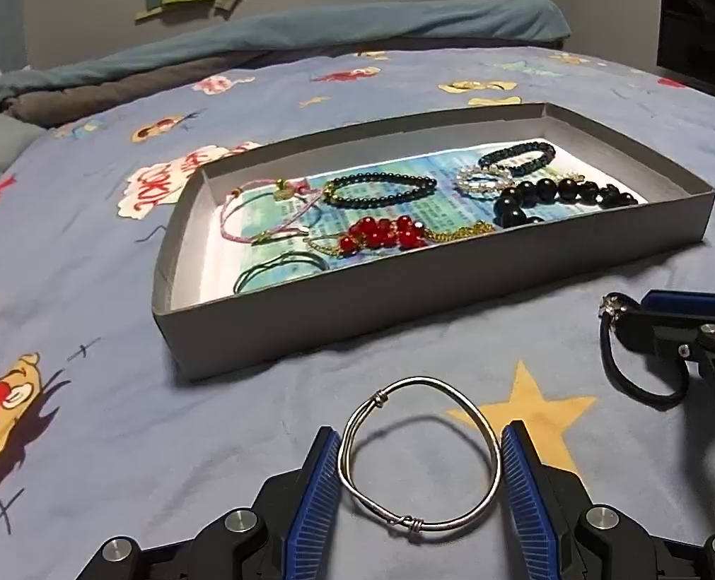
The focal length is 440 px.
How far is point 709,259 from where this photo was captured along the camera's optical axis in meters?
0.182

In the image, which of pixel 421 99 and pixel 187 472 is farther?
pixel 421 99

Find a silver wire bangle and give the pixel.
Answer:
[417,457]

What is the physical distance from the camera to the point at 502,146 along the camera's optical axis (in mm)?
336

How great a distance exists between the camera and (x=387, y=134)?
324 millimetres

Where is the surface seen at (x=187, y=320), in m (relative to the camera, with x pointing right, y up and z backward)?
(-0.064, -0.010, -0.155)

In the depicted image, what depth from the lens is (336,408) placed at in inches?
5.78

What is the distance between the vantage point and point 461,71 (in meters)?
0.698

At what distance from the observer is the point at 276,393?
0.156m

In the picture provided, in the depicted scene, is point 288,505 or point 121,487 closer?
point 288,505

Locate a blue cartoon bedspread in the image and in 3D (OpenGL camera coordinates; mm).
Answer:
(71, 358), at (-149, -30, -188)

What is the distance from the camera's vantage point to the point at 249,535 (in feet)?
0.237

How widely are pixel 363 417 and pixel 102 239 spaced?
0.268m

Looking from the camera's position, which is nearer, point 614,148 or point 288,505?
point 288,505

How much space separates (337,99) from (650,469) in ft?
1.874

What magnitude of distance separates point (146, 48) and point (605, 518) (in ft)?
4.326

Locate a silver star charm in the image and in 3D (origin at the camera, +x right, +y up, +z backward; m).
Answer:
[612, 309], at (0.109, -0.007, -0.165)

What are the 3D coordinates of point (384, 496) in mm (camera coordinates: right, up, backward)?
(7, -61, -119)

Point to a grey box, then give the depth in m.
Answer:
[417, 294], 0.172 m

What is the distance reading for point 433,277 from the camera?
16.9cm

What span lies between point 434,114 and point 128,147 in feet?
1.479
